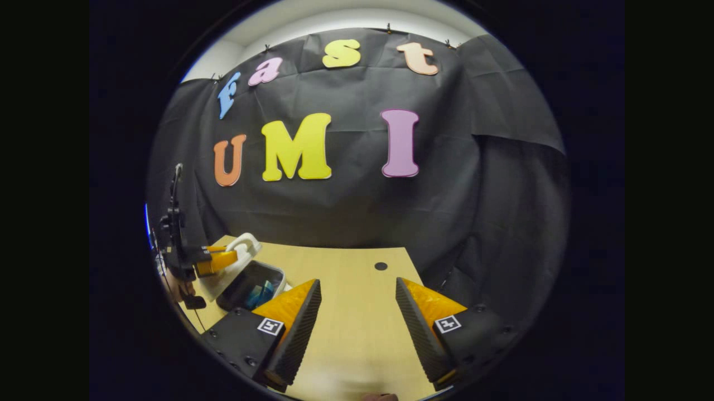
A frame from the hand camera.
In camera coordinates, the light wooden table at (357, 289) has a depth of 23.3 inches.
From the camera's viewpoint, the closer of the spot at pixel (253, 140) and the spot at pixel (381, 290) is the spot at pixel (381, 290).
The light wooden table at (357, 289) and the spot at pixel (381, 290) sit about 3.6 inches from each other.
